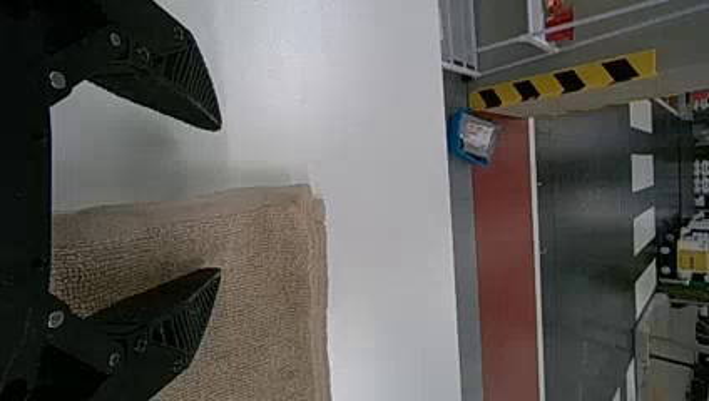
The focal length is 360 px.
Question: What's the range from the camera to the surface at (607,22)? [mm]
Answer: 1450mm

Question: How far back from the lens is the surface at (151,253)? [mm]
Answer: 178mm

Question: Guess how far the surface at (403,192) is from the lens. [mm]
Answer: 322mm

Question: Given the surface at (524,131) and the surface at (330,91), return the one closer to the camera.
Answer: the surface at (330,91)

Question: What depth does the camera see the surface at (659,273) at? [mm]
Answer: 6873mm

